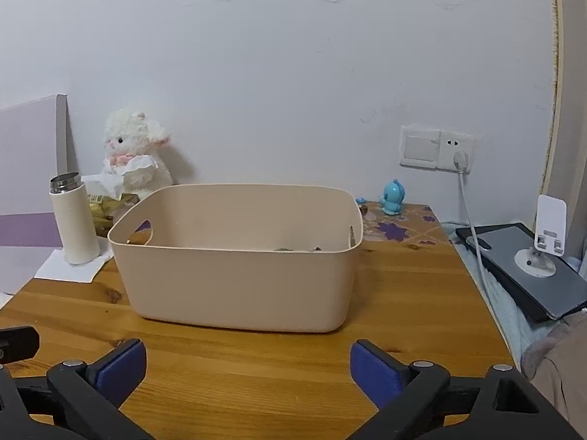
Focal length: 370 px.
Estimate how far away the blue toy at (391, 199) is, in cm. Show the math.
True size ≈ 7.6 cm
Edges: (388, 215), (397, 179)
Apparent size = √((397 − 388)² + (215 − 179)²) = 37 px
Depth = focal length × true size / apparent size = 370 × 7.6 / 37 = 76.0 cm
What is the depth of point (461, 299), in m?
0.463
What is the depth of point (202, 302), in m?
0.411
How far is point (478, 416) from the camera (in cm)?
6.1
